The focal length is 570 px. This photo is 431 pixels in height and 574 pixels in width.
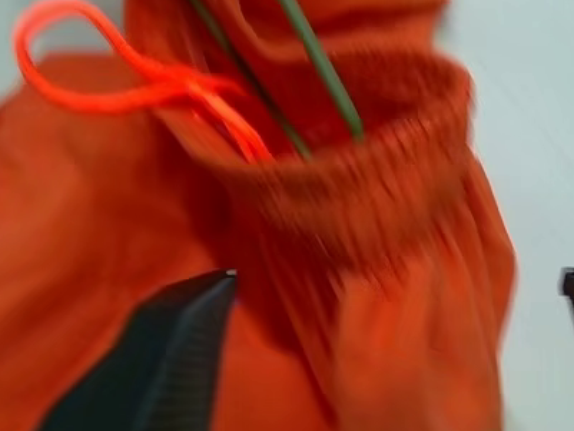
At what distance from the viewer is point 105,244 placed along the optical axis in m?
0.217

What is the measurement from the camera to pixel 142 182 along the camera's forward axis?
8.93 inches

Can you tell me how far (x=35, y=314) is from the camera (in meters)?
0.199

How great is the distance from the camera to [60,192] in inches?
8.59

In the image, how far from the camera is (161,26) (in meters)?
0.223

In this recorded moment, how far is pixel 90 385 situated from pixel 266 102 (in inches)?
6.34

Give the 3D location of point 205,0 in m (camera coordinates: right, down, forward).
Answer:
(-0.030, -0.081, 0.218)

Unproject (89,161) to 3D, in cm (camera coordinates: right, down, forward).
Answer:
(-7.5, -2.1, 22.5)

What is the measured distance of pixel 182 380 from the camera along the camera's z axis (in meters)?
0.072

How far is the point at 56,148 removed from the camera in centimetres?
23.1

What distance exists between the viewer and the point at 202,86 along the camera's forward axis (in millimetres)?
187

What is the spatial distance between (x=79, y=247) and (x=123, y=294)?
23 millimetres

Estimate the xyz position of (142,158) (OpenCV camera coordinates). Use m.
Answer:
(-0.056, -0.022, 0.229)

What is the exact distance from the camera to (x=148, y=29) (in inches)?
8.71

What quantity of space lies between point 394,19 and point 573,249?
0.168 metres
